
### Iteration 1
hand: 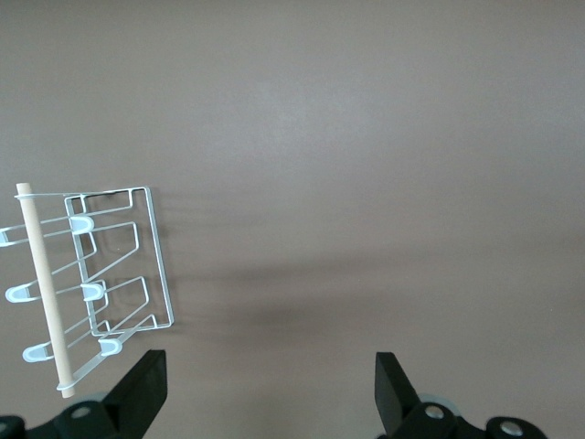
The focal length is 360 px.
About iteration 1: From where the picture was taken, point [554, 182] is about 54.0 cm away.
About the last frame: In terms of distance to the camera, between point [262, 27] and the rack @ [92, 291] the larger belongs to point [262, 27].

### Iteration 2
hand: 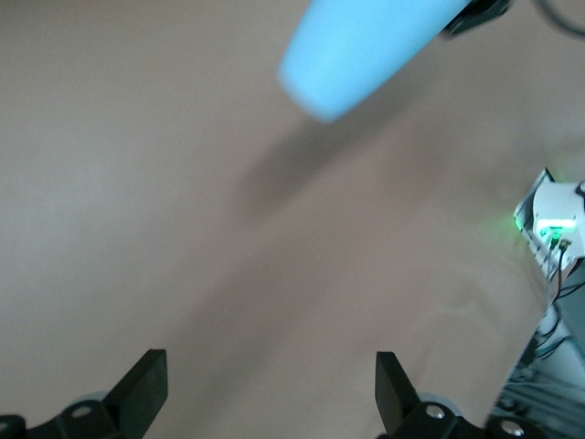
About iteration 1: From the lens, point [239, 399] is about 59.4 cm away.
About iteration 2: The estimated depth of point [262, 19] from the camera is 59.3 cm.
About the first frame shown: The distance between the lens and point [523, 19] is 51.2 cm.
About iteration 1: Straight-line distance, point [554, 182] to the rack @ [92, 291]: 66.4 cm.
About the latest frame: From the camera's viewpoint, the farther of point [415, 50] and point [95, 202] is point [95, 202].
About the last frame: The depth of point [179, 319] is 51.0 cm.
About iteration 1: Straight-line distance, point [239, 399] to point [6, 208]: 48.9 cm.
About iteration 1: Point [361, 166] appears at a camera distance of 54.3 cm.
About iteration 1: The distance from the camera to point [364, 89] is 52.9 cm.
